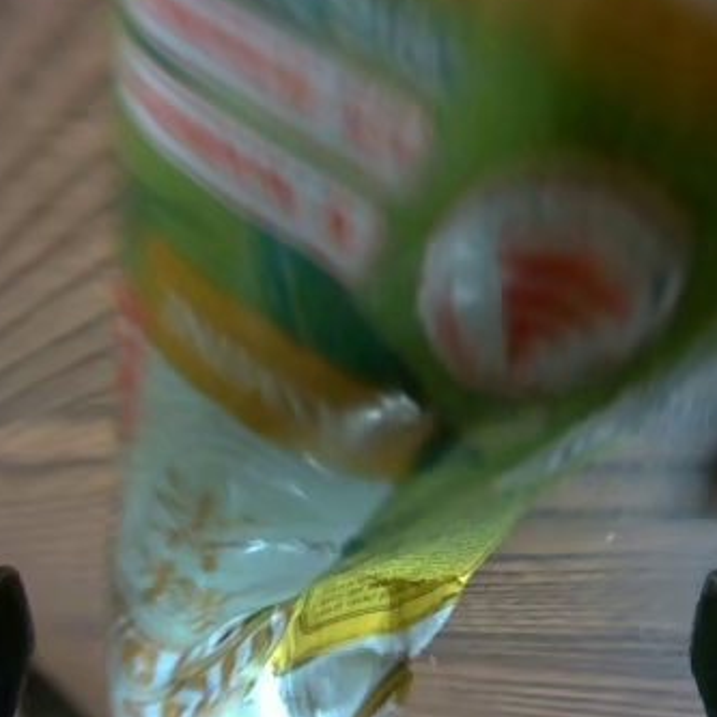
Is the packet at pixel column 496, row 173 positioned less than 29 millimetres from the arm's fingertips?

no

